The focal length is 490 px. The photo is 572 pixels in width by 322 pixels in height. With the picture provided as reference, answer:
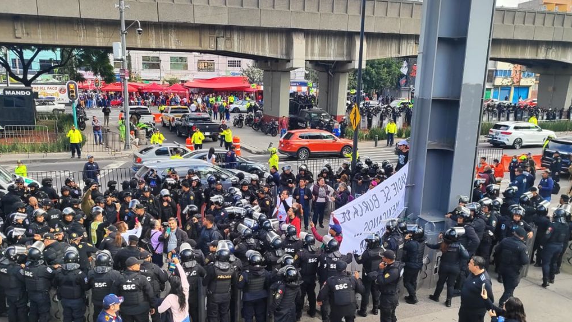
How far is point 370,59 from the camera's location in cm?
3591

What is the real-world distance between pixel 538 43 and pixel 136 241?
40399mm

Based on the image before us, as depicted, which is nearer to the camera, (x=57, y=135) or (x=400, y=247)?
(x=400, y=247)

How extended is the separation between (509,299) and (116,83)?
157 feet

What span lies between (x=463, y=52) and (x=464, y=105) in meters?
1.02

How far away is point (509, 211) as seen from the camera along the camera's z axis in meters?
10.4

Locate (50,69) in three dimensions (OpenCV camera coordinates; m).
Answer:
(-17.45, -6.79, 36.29)

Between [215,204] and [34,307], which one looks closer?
[34,307]

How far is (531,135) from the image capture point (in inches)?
1197

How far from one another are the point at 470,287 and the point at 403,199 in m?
3.44

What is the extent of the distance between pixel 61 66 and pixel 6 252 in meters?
32.8

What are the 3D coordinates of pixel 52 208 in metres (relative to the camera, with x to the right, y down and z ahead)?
(-5.33, 1.08, 11.09)

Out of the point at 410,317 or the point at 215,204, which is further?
the point at 215,204

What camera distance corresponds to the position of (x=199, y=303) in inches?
307

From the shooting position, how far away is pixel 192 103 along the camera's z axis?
4475 cm

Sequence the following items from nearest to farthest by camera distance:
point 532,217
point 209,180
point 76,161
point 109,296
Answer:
point 109,296, point 532,217, point 209,180, point 76,161

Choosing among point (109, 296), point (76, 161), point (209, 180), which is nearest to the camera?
point (109, 296)

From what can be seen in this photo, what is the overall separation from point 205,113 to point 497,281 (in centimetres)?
2680

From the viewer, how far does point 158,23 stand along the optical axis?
1151 inches

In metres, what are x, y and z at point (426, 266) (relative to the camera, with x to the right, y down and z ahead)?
(2.80, 2.09, 9.72)

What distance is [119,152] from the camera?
27411mm

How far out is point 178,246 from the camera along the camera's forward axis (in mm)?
9277

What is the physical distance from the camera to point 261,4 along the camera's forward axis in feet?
101
